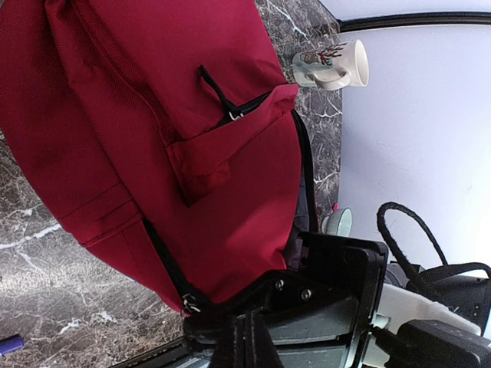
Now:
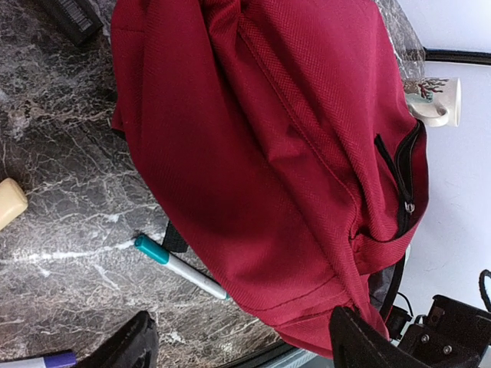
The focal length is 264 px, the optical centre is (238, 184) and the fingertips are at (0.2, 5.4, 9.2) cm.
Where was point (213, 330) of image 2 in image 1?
[141, 308]
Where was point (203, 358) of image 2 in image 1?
[141, 337]
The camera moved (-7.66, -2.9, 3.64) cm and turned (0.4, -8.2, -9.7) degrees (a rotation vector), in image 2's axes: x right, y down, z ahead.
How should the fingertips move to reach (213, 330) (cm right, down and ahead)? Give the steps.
Match in image 1: (141, 308)
Lens distortion: too large to triangulate
Estimated depth ≈ 27.4 cm
Right of the camera ≈ -2.9 cm
Down from the camera ≈ 16.9 cm
Offset = (right, down, depth) − fingertips = (-2.9, 16.9, 27.4) − (0.2, 5.4, 9.2) = (-3.1, 11.5, 18.2) cm
Between the fingers? no
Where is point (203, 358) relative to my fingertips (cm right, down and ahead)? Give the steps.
Match in image 1: (141, 337)
Lens distortion: too large to triangulate
Estimated depth ≈ 27.6 cm
Right of the camera ≈ -4.4 cm
Down from the camera ≈ 21.5 cm
Offset = (right, down, depth) − fingertips = (-4.4, 21.5, 27.6) − (0.2, 5.4, 9.2) = (-4.6, 16.1, 18.4) cm
Between the fingers? no
